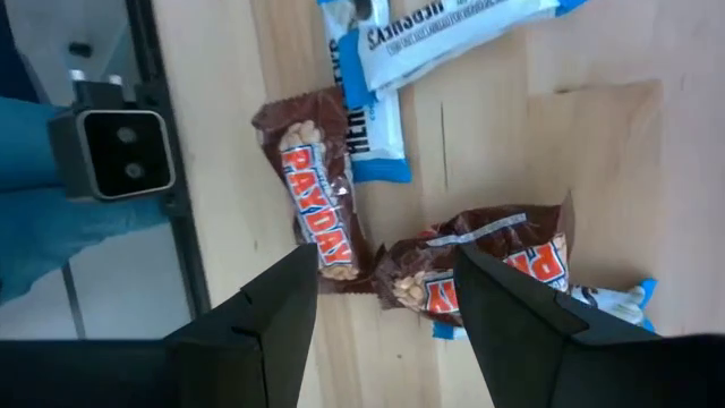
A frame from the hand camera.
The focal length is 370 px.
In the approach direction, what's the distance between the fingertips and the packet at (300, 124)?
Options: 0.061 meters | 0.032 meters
0.061 meters

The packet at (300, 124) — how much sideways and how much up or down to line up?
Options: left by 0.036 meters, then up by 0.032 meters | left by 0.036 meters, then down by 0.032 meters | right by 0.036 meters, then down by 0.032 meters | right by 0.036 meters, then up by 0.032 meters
left by 0.036 meters, then up by 0.032 meters

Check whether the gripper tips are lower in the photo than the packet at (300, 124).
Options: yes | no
yes

